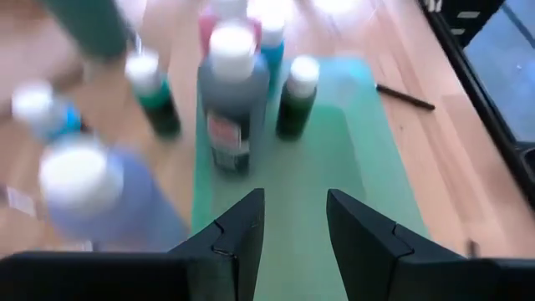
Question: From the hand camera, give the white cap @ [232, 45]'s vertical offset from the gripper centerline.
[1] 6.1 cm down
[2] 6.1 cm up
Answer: [2]

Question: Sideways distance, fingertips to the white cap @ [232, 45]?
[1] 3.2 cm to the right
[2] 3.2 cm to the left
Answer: [2]

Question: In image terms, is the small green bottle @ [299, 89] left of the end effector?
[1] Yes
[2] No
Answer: [2]

